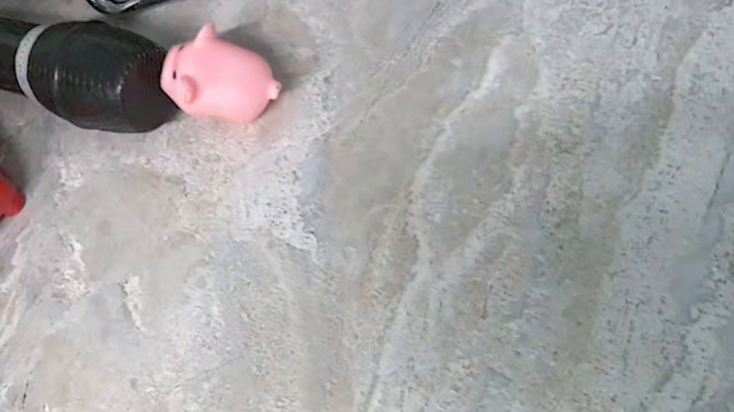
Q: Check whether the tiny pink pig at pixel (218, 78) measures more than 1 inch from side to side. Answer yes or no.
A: yes
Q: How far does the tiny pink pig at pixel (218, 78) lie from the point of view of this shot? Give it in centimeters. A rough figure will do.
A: 27 centimeters
